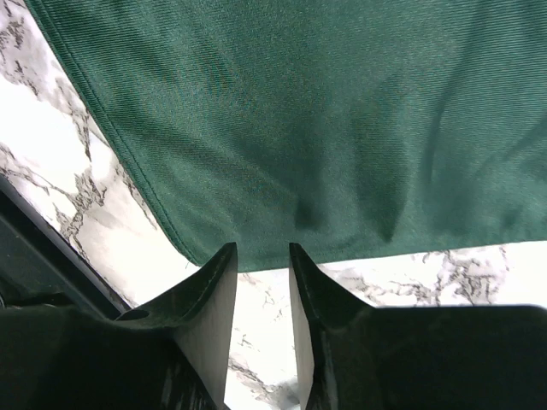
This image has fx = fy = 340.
What depth does the camera see the spot at pixel <261, 130> at in centimeters?
=> 12.7 cm
Based on this photo, what's the distance between the spot at pixel <71, 275> and the spot at pixel <534, 107> in centimeters?
=> 24.2 cm
Pick the farther one: the spot at pixel <214, 313> or the spot at pixel <310, 69>.
=> the spot at pixel <310, 69>
How far is the spot at pixel <193, 318> from the spot at pixel <261, 130> in centimeters?
=> 7.8 cm
What depth would a depth sensor at the camera report for the spot at pixel <71, 275> in centimeters?
=> 20.1 cm
The spot at pixel <214, 313> from the spot at pixel <310, 69>, distance in centimeters?
=> 8.2 cm
At what distance from the camera does the spot at pixel <193, 318> appear in centimeters?
=> 7.0 cm
